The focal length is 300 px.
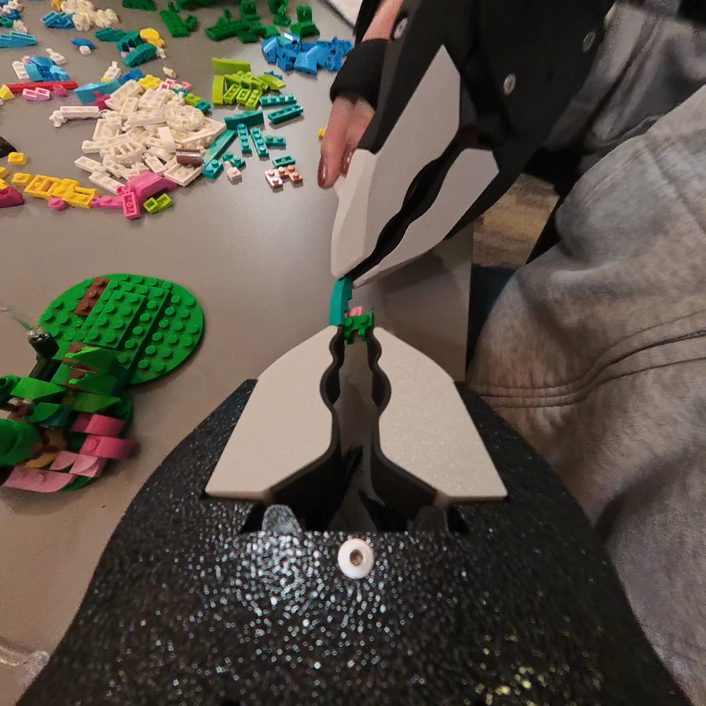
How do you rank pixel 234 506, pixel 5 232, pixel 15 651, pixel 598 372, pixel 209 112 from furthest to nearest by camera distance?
pixel 209 112 → pixel 5 232 → pixel 598 372 → pixel 15 651 → pixel 234 506

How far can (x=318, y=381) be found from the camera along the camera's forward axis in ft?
0.308

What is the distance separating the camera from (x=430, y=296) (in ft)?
0.634

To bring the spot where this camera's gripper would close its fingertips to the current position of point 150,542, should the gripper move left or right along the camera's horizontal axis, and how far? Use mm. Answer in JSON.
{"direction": "left", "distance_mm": 38}

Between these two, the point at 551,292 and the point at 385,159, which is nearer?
the point at 385,159

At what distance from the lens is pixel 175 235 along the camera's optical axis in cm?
19.1

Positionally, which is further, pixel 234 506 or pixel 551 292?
pixel 551 292

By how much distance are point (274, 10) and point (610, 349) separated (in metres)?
0.480

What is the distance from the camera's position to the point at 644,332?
0.414 ft

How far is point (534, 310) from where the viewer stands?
0.225 meters

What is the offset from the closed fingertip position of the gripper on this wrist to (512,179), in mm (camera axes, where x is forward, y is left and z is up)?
(9, -82, 80)

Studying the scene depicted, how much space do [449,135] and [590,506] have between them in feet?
0.621

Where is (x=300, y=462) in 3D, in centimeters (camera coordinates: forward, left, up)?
(6.9, 1.2, -2.6)

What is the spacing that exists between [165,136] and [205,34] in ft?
0.638

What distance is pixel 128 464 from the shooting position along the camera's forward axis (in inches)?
5.24

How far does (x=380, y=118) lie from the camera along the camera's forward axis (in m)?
0.110

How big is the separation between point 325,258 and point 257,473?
158 millimetres

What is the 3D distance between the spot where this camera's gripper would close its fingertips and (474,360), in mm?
140

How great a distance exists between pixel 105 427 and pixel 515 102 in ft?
0.732

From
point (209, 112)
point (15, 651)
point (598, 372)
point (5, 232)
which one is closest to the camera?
point (15, 651)

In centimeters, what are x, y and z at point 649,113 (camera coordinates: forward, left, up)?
(18.8, -18.9, 15.2)

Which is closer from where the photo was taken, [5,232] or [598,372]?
[598,372]

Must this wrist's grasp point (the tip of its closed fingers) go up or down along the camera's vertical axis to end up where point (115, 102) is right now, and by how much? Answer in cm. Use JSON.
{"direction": "up", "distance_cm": 18.7}

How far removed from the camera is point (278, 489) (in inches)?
2.52

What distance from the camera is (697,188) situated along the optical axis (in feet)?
0.400

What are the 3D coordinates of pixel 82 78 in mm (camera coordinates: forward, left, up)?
(248, 227, 230)

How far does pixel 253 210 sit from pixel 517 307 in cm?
21.9
